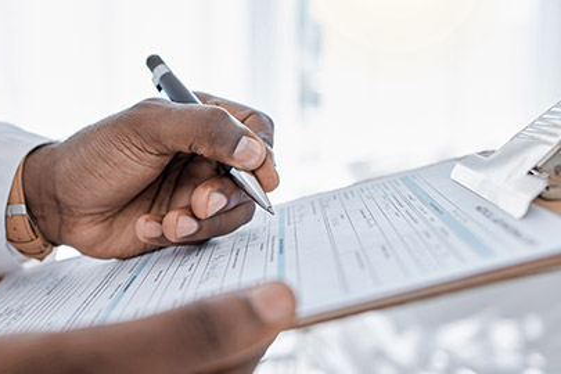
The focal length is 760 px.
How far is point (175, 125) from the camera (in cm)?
39.7
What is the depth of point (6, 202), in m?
0.44
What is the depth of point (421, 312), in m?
0.55
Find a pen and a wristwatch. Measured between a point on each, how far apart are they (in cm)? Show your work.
Pen: pixel (190, 97), depth ≈ 44.5 cm
Wristwatch: pixel (24, 223), depth ≈ 44.4 cm
Gap in the image plane ≈ 12.3 cm
Depth gap = 44.5 − 44.4 = 0.1 cm
Straight-line distance = √(gap in the image plane² + depth gap²) = √(12.3² + 0.1²) = 12.3 cm
